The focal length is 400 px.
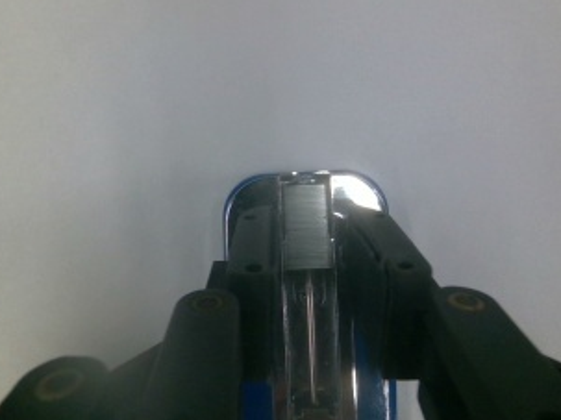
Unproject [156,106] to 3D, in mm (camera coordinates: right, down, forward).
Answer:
(-48, -40, 156)

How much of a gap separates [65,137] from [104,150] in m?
0.017

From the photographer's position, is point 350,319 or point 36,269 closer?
point 350,319

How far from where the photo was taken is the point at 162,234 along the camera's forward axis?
0.493ft

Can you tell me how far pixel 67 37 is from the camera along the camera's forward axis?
0.534 feet

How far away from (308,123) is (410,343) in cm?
9.8

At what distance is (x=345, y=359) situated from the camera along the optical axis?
92 millimetres

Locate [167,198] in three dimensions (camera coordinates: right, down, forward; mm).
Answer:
(-43, -4, 152)

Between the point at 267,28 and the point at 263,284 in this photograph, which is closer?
the point at 263,284

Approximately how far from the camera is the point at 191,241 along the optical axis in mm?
149

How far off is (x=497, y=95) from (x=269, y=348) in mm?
130

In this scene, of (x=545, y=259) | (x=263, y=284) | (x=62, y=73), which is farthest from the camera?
(x=62, y=73)

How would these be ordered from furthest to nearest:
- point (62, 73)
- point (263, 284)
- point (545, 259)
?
point (62, 73), point (545, 259), point (263, 284)

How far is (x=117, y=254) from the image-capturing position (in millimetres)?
150

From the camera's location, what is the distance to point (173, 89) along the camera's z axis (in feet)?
0.514

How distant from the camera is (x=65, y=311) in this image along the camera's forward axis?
0.149 metres

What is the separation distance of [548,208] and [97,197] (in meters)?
0.165

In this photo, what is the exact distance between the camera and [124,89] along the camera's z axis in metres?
0.158

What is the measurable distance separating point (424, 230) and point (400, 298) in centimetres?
7.8

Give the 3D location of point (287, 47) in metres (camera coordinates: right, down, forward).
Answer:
(0.003, -0.063, 0.155)

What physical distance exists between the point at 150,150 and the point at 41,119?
0.157 ft

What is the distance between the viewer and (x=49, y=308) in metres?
0.150

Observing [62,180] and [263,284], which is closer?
[263,284]
